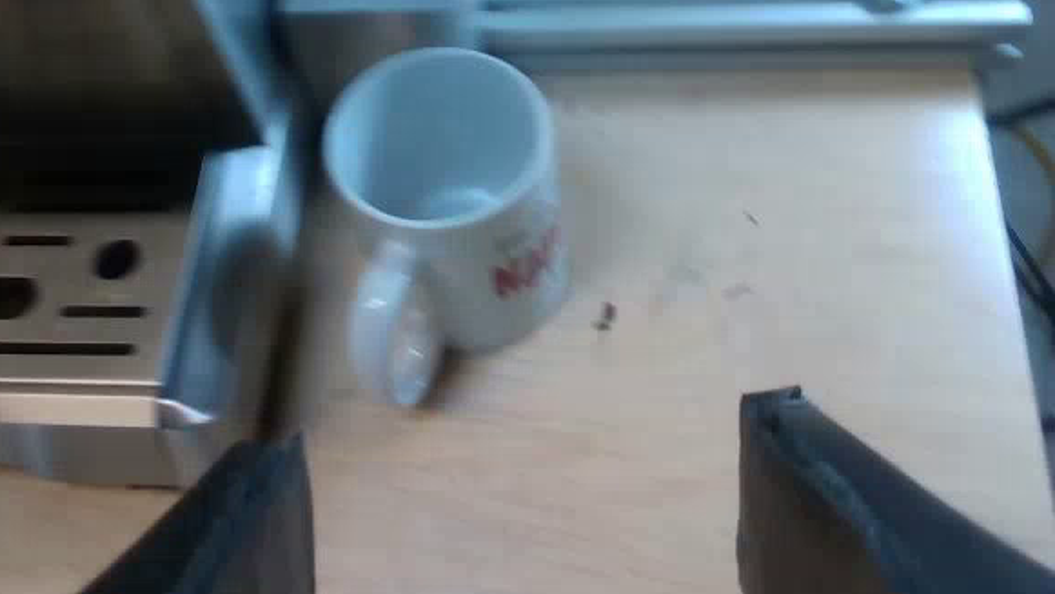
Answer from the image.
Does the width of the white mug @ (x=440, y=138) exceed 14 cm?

No.

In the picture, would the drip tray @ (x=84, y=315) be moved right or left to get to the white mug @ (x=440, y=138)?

Right.

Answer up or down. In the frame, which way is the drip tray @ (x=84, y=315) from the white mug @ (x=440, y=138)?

Down.

